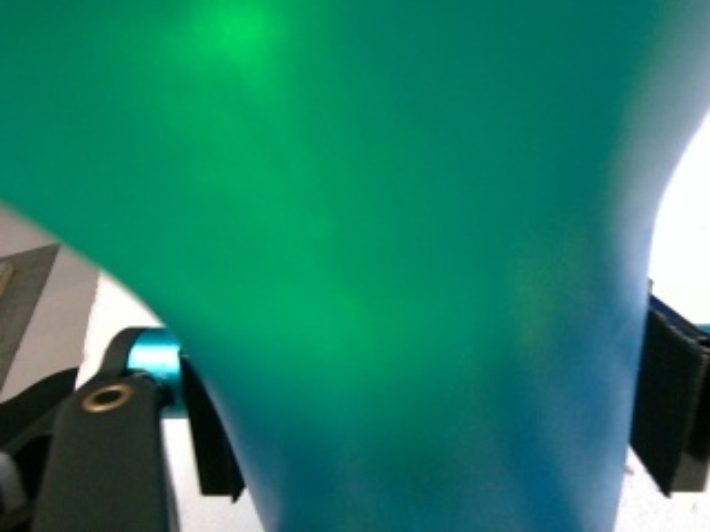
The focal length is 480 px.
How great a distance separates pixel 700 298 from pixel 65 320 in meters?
1.42

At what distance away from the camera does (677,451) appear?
0.243 ft

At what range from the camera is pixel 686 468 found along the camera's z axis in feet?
0.24

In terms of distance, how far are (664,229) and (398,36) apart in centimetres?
20.5

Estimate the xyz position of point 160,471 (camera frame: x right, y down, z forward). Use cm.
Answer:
(-2.1, 2.2, 5.3)

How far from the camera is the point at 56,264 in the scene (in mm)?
1476

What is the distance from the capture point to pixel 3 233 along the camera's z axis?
1.67m

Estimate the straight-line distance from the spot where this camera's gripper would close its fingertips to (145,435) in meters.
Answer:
0.07

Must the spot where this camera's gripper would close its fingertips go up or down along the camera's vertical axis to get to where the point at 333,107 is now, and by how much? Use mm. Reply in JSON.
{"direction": "up", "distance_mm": 20}

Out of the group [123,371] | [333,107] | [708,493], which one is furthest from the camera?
[708,493]

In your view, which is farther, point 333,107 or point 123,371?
point 123,371

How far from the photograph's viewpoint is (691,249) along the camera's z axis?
0.611 feet

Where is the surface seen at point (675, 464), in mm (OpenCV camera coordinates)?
(52, 32, 75)

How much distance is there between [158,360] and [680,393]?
0.273 feet

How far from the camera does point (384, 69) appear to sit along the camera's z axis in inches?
1.52

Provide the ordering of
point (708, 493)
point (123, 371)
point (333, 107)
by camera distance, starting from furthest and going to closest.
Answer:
point (708, 493), point (123, 371), point (333, 107)

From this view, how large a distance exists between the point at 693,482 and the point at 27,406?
1.136 feet

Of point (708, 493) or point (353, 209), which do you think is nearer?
point (353, 209)

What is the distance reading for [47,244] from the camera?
5.143ft

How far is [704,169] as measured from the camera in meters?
0.22

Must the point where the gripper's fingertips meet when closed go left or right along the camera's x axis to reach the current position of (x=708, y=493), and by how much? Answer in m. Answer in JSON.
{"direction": "right", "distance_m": 0.079}

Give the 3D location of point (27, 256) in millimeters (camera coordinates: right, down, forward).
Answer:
(-1014, -31, 1544)

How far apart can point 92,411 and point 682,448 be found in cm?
8.7

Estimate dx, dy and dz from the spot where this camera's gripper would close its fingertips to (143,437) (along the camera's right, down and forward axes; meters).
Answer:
(-0.040, 0.014, -0.053)

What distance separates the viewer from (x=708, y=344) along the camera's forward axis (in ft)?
0.24

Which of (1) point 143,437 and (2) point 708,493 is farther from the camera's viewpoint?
(2) point 708,493
